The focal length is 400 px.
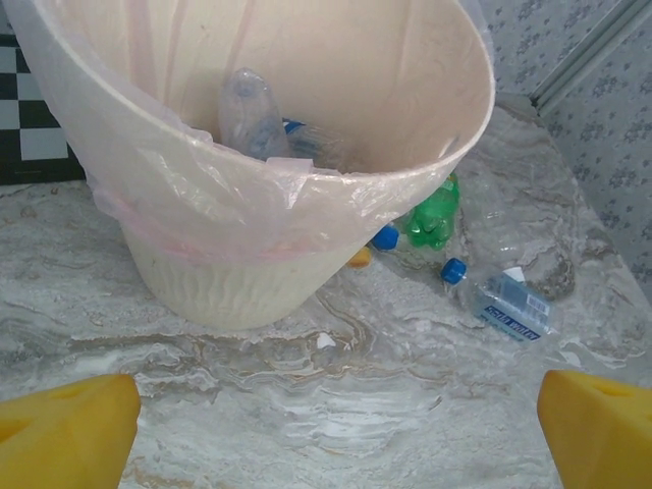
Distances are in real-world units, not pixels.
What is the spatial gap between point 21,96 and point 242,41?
0.841 ft

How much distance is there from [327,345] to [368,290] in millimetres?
91

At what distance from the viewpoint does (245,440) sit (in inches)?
14.96

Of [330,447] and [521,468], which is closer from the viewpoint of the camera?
[330,447]

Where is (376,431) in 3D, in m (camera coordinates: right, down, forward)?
(0.048, 0.198, 0.424)

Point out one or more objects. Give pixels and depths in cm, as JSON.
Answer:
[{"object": "thin liner", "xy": [204, 194], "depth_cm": 16.4}]

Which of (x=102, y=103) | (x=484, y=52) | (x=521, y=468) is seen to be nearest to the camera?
(x=102, y=103)

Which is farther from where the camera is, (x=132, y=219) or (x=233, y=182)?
(x=132, y=219)

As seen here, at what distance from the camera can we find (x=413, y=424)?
44.0 cm

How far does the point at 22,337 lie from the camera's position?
0.360 metres

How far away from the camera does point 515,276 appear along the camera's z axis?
53.3 centimetres

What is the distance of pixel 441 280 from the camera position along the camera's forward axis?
0.545 meters

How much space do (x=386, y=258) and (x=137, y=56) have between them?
357 millimetres

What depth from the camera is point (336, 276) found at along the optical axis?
0.495 metres

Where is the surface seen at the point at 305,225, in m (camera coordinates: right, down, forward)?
(-0.012, -0.009, 0.189)

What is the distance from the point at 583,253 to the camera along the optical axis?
0.670 metres

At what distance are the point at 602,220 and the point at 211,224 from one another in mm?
870

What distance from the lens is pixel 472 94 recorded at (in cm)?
26.4
